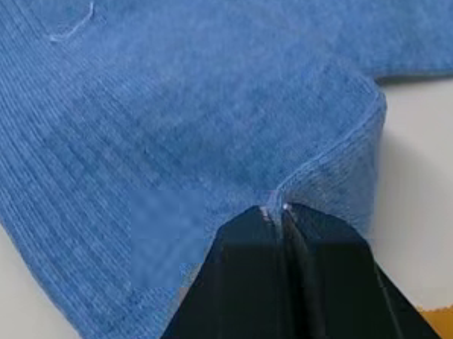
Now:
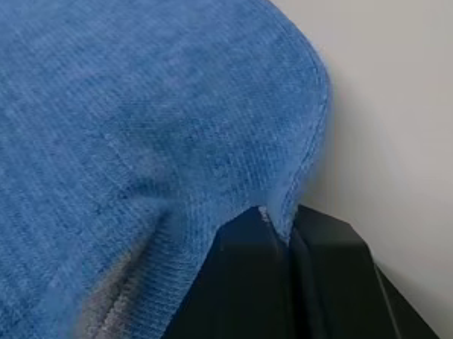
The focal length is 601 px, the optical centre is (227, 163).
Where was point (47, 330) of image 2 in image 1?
moved
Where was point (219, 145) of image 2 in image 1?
moved
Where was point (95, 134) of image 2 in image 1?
moved
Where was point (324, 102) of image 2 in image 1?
moved
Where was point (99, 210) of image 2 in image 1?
moved
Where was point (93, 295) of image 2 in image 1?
moved
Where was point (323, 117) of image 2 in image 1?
moved
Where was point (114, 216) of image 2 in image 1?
moved
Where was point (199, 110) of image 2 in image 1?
moved
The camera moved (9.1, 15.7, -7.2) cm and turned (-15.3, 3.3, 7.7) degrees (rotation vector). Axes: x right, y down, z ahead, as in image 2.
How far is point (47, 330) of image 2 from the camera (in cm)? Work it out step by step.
In image 1: it moved, so can't triangulate
Estimated depth ≈ 8.8 cm
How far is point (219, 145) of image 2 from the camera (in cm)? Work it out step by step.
In image 1: it moved, so can't triangulate
Estimated depth ≈ 10.4 cm
